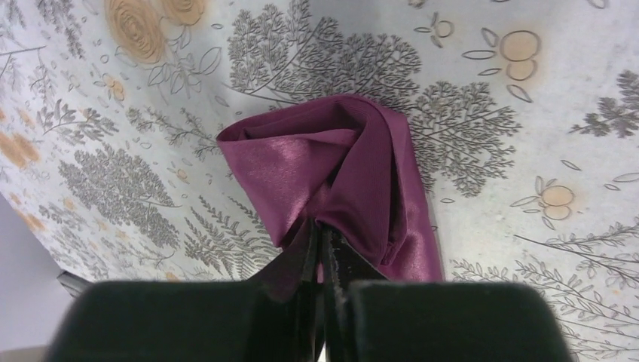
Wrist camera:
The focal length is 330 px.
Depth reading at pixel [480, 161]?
about 130 mm
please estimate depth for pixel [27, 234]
about 490 mm
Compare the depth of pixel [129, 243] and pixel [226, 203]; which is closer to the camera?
pixel [226, 203]
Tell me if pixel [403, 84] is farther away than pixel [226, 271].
nope
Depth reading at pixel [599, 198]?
about 119 mm
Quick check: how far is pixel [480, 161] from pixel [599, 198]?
about 43 mm
